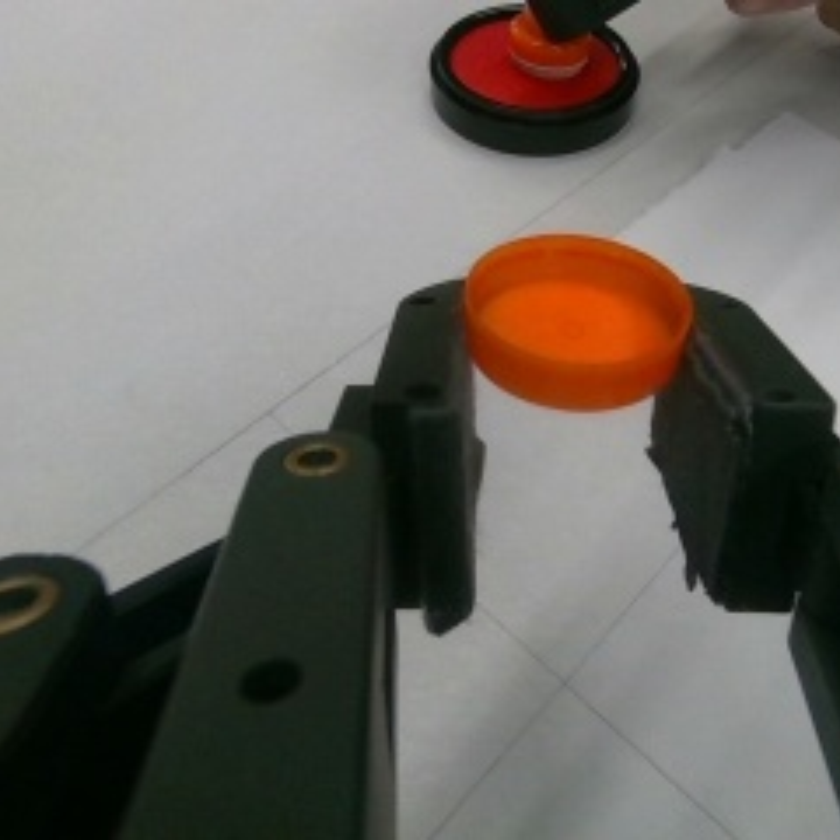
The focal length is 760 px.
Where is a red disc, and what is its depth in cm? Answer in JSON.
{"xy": [484, 68], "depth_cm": 24.5}
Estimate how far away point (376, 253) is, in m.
0.212
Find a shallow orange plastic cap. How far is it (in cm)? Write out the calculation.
Location: (579, 309)
Opposite edges: (467, 322), (691, 322)
Apparent size = 691 - 467 = 224 px
Physical size ≈ 3.2 cm
Distance = focal length · physical size / apparent size = 760 · 3.2 / 224 = 10.9 cm
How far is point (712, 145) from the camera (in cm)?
24.7
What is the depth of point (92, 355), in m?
0.187
